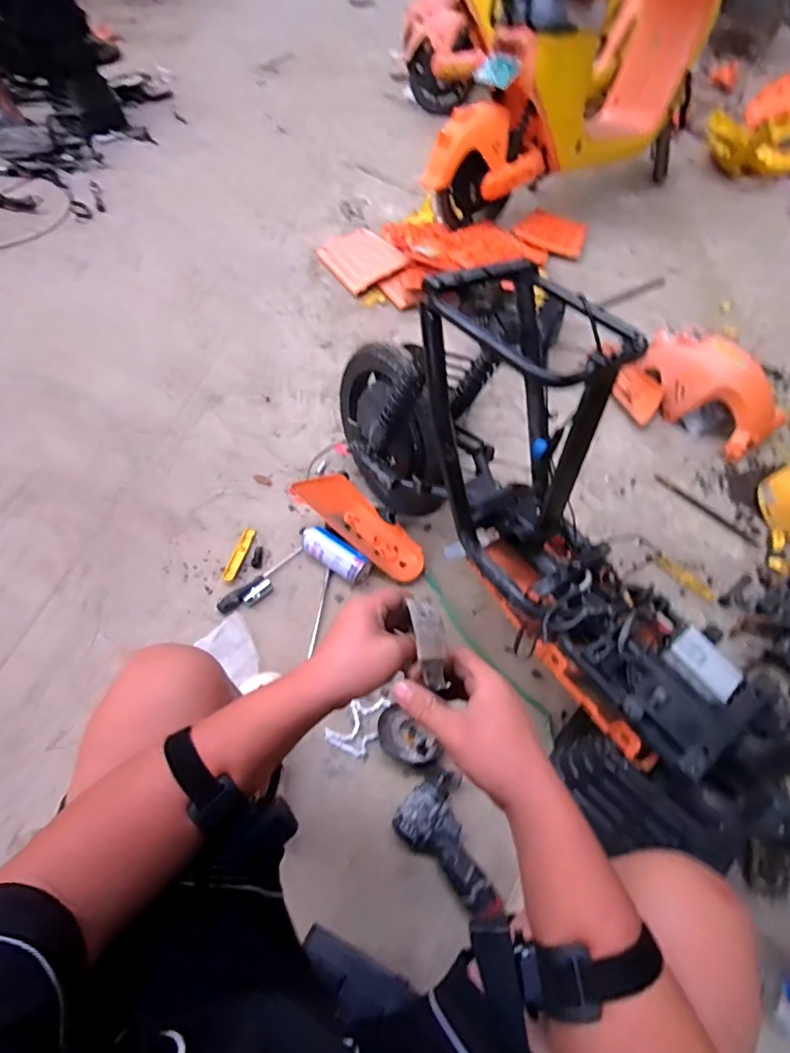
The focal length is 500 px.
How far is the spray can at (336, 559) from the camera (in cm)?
114.4
